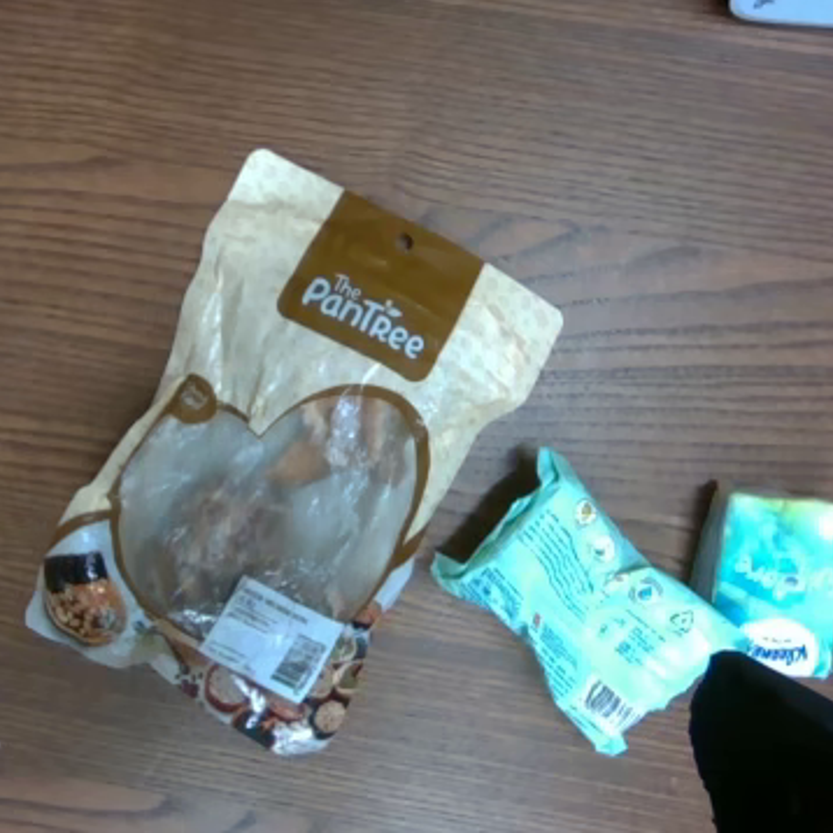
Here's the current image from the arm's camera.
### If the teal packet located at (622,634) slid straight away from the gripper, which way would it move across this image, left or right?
right

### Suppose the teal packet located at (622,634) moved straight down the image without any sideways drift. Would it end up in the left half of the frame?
no

